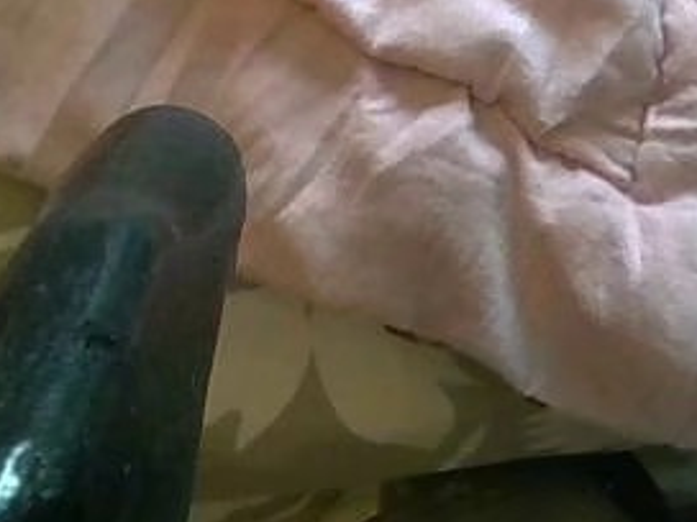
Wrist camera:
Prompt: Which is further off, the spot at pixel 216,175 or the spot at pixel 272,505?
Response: the spot at pixel 272,505

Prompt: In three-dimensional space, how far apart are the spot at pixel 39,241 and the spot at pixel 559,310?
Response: 5.2 inches

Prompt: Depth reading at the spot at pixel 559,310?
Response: 7.6 inches

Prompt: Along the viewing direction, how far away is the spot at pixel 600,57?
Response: 7.6 inches

